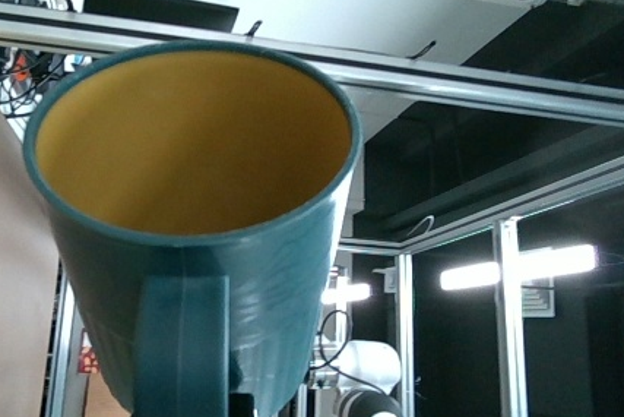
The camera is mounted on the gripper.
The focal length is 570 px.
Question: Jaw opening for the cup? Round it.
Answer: roughly 7 cm

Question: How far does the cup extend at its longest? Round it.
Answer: Around 11 cm long.

